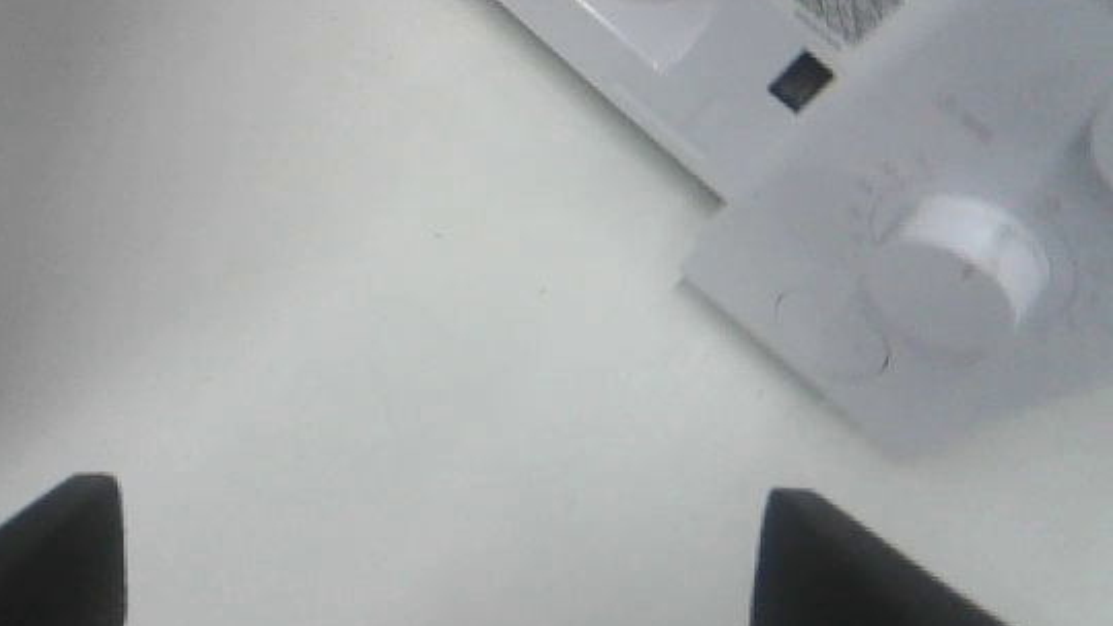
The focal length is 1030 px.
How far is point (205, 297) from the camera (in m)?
0.320
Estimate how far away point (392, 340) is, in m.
0.324
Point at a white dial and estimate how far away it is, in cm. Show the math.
Location: (959, 272)
Edge pixels: (898, 223), (1017, 328)
Size in the image = √((1017 − 898)² + (328 − 223)²) = 159 px
Physical size ≈ 3.7 cm
Depth = focal length × physical size ÷ size in the image = 1030 × 3.7 ÷ 159 = 24.0 cm
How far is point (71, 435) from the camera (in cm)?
29.9
